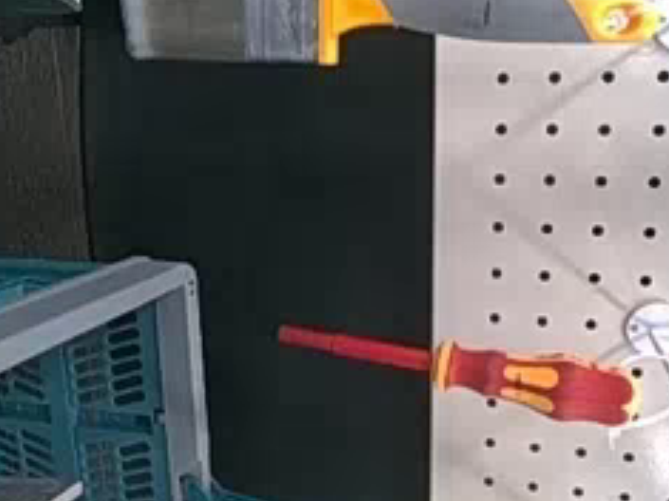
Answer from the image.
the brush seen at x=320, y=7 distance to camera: 11.1 in
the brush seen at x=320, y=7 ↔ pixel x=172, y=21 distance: 2.9 in
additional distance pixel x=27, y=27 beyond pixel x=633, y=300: 2.6 in
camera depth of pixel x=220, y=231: 17.3 in
